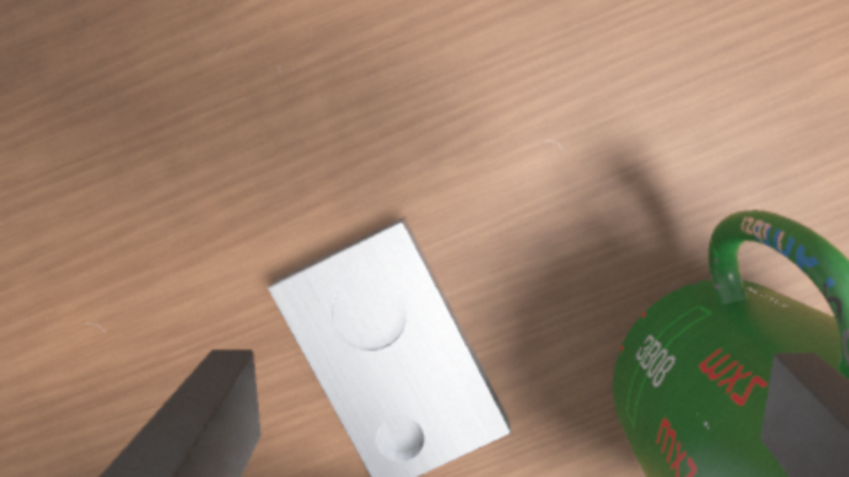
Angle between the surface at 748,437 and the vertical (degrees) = 2°
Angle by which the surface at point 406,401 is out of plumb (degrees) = 90°
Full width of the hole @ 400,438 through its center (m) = 0.020 m
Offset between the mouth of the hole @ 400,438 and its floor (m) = 0.008 m
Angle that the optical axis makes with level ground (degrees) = 79°
